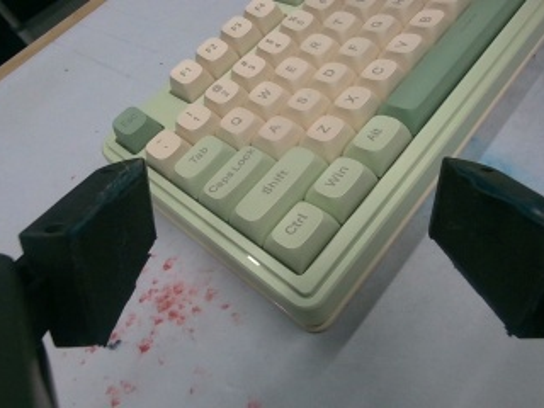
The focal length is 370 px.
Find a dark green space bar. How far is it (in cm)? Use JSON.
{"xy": [422, 90], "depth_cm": 14.5}
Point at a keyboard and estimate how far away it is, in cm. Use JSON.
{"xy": [296, 131], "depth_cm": 15.2}
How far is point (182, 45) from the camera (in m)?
0.282
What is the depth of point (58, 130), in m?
0.266
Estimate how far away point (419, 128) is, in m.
0.144
